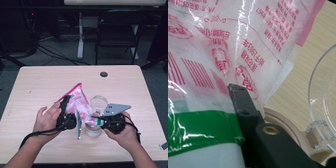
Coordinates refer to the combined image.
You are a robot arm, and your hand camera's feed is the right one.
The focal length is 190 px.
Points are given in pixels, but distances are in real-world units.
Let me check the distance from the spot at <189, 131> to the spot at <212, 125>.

~0.9 cm

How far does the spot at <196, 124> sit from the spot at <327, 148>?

~12.3 cm

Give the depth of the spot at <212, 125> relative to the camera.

~7.0 cm

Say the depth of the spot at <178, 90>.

~7.4 cm

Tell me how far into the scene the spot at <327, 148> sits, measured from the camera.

~15.8 cm

